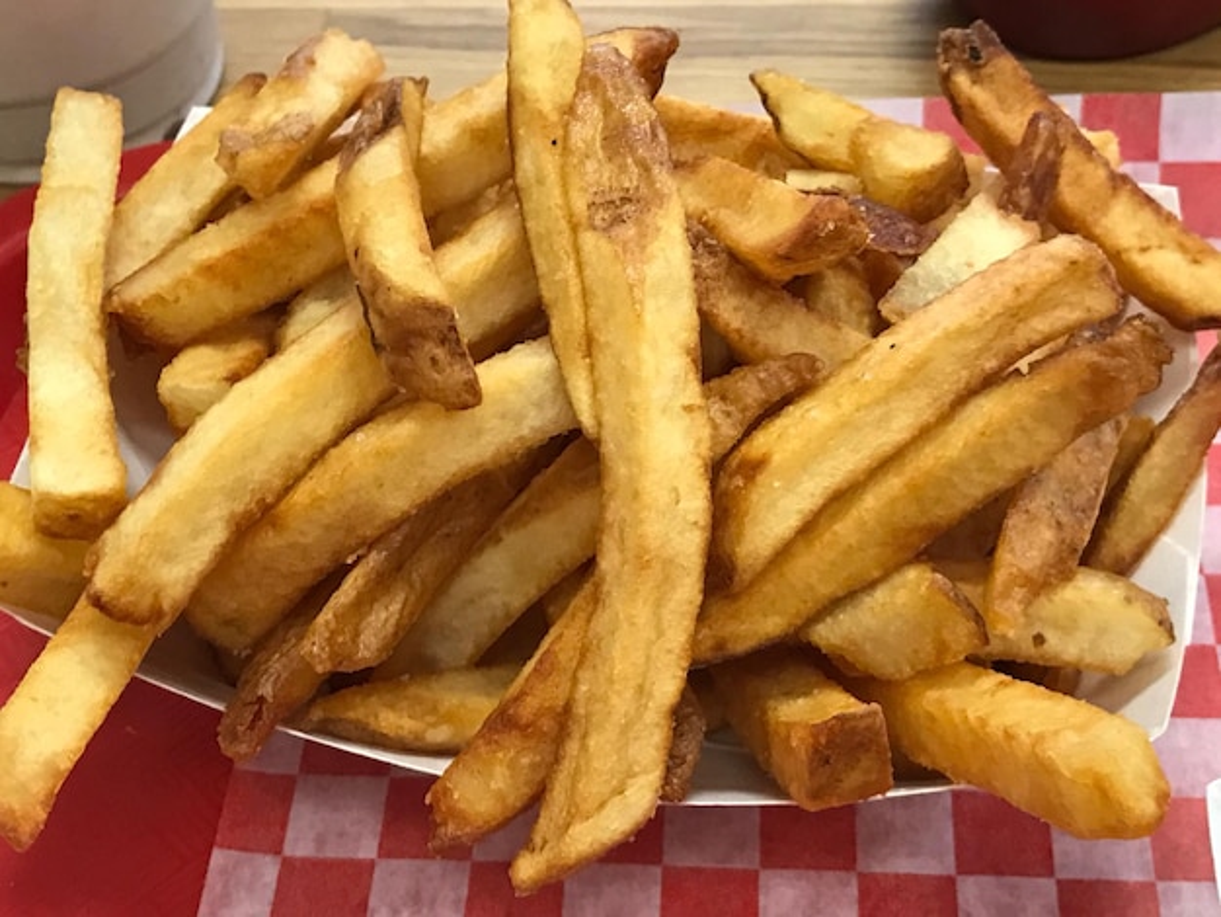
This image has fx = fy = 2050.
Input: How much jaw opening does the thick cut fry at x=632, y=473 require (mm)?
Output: 16 mm
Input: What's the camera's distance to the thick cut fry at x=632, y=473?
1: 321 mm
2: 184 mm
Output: 1
